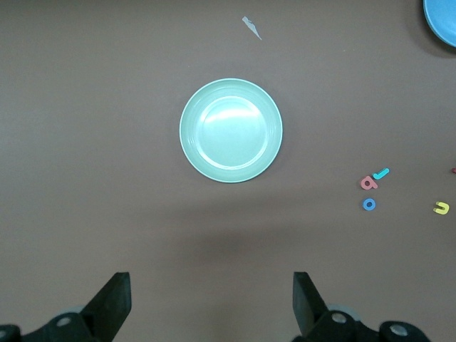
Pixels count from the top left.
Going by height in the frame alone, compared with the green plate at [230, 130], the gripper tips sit lower.
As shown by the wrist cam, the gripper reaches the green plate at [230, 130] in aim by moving up.
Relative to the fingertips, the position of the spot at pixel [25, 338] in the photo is lower.
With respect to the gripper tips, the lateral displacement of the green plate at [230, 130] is 10 millimetres right.
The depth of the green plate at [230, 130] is 546 millimetres.
